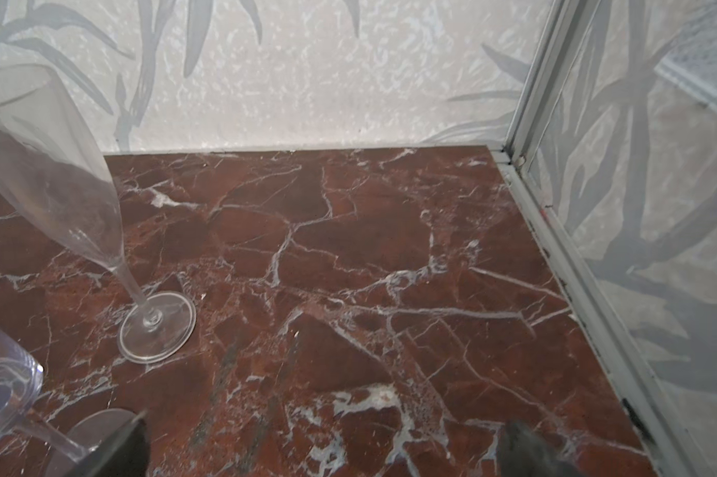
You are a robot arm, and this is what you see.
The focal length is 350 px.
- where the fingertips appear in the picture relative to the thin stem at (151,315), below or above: below
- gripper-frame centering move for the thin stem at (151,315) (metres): left 0.15 / down 0.11
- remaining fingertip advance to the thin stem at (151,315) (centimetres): 19
